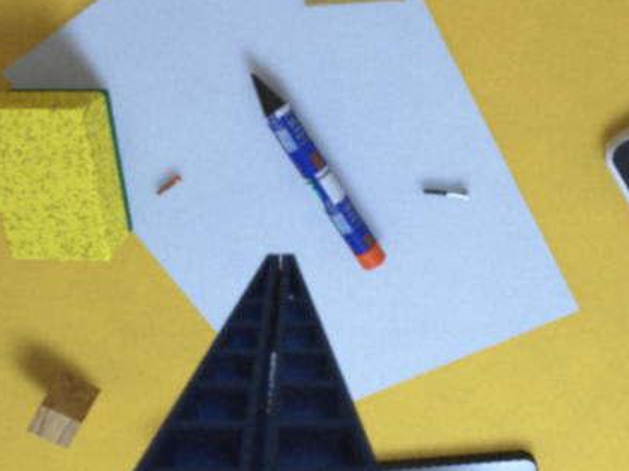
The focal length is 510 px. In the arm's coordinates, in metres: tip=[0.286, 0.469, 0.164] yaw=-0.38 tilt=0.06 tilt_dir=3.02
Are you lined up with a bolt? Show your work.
Bolt: pixel (170, 184)
Spot straight below the gripper: (302, 159)
Gap right in the image ≈ -0.078 m
Gap up in the image ≈ -0.021 m
Image right, in the arm's axes = (cos(yaw), sin(yaw)) = (cos(-0.38), sin(-0.38)) = (0.929, -0.371)
Image up, in the arm's axes = (-sin(yaw), cos(yaw)) = (0.371, 0.929)
Move = gap right * image right + gap up * image up = -0.078 * (0.929, -0.371) + (-0.021) * (0.371, 0.929) = (-0.080, 0.009) m
Target = tip + move = (0.286, 0.469) + (-0.080, 0.009) = (0.206, 0.478) m
Length of the move = sqrt((-0.080)^2 + 0.009^2) = 0.081 m
Lined up (within 0.02 m)? 0.081 >= 0.02, so no
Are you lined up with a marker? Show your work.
Marker: pixel (318, 176)
Spot straight below the gripper: (302, 159)
Gap right in the image ≈ 0.008 m
Gap up in the image ≈ -0.010 m
Image right, in the arm's axes = (cos(yaw), sin(yaw)) = (cos(-0.38), sin(-0.38)) = (0.929, -0.371)
Image up, in the arm's axes = (-sin(yaw), cos(yaw)) = (0.371, 0.929)
Move = gap right * image right + gap up * image up = 0.008 * (0.929, -0.371) + (-0.010) * (0.371, 0.929) = (0.004, -0.012) m
Target = tip + move = (0.286, 0.469) + (0.004, -0.012) = (0.290, 0.457) m
Length of the move = sqrt(0.004^2 + (-0.012)^2) = 0.013 m
Lined up (within 0.02 m)? 0.013 < 0.02, so yes
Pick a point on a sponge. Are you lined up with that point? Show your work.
Sponge: pixel (54, 172)
Spot straight below the gripper: (302, 159)
Gap right in the image ≈ -0.126 m
Gap up in the image ≈ -0.001 m
Image right, in the arm's axes = (cos(yaw), sin(yaw)) = (cos(-0.38), sin(-0.38)) = (0.929, -0.371)
Image up, in the arm's axes = (-sin(yaw), cos(yaw)) = (0.371, 0.929)
Move = gap right * image right + gap up * image up = -0.126 * (0.929, -0.371) + (-0.001) * (0.371, 0.929) = (-0.117, 0.046) m
Target = tip + move = (0.286, 0.469) + (-0.117, 0.046) = (0.169, 0.515) m
Length of the move = sqrt((-0.117)^2 + 0.046^2) = 0.126 m
Lined up (within 0.02 m)? 0.126 >= 0.02, so no
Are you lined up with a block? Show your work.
Block: pixel (63, 410)
Spot straight below the gripper: (302, 159)
Gap right in the image ≈ -0.163 m
Gap up in the image ≈ -0.179 m
Image right, in the arm's axes = (cos(yaw), sin(yaw)) = (cos(-0.38), sin(-0.38)) = (0.929, -0.371)
Image up, in the arm's axes = (-sin(yaw), cos(yaw)) = (0.371, 0.929)
Move = gap right * image right + gap up * image up = -0.163 * (0.929, -0.371) + (-0.179) * (0.371, 0.929) = (-0.218, -0.106) m
Target = tip + move = (0.286, 0.469) + (-0.218, -0.106) = (0.068, 0.363) m
Length of the move = sqrt((-0.218)^2 + (-0.106)^2) = 0.242 m
Lined up (within 0.02 m)? 0.242 >= 0.02, so no
